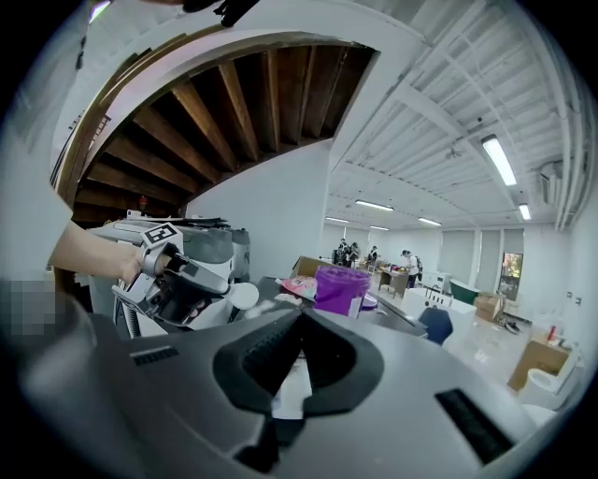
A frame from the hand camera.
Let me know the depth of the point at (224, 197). 155.0 cm
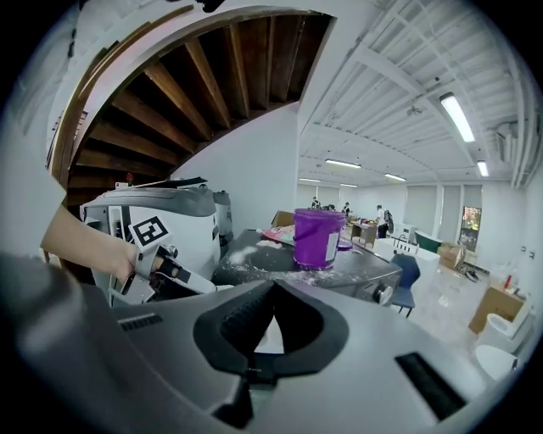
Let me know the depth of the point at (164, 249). 17.1 cm
